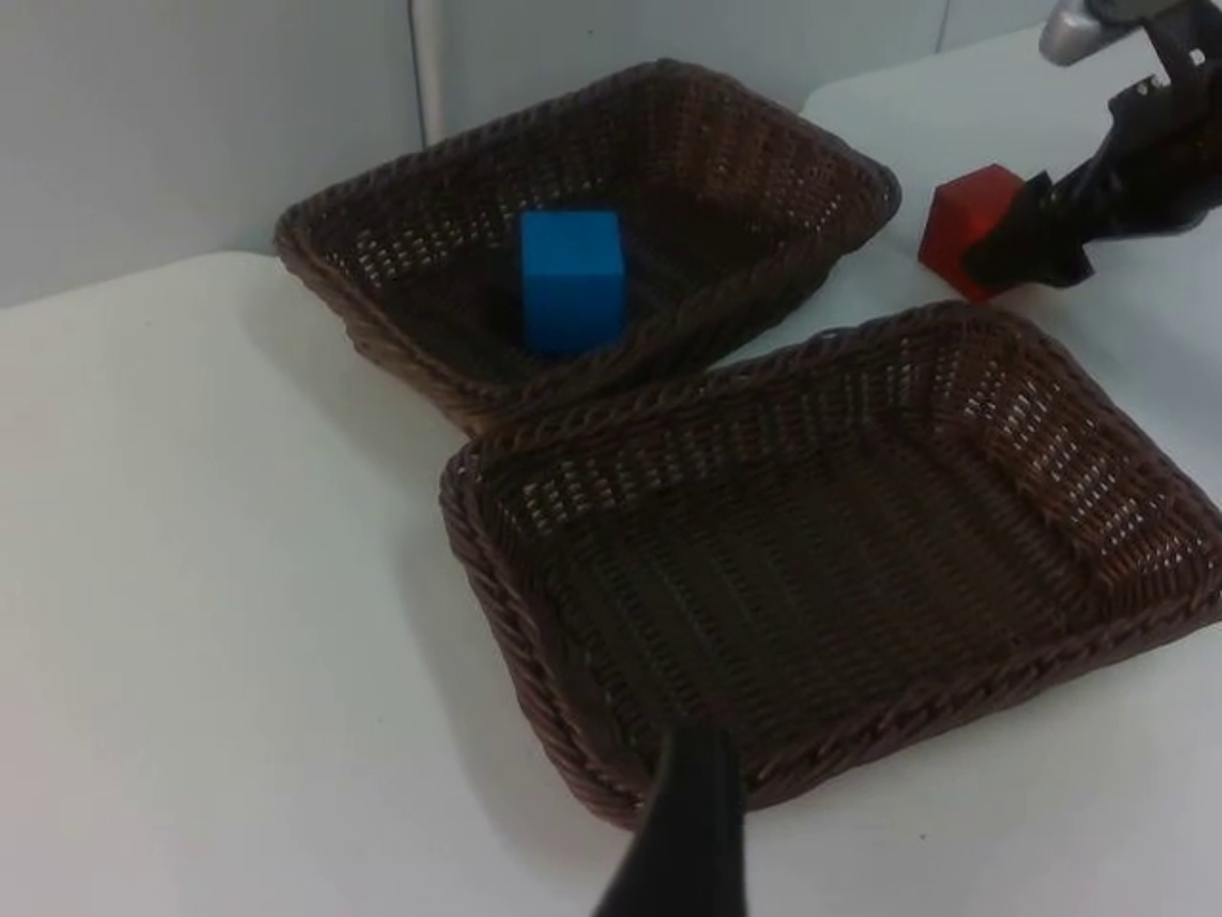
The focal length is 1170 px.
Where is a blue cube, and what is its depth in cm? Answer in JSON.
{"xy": [575, 291], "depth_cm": 56.8}
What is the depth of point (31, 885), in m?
0.42
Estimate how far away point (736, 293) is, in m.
0.56
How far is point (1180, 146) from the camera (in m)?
0.52
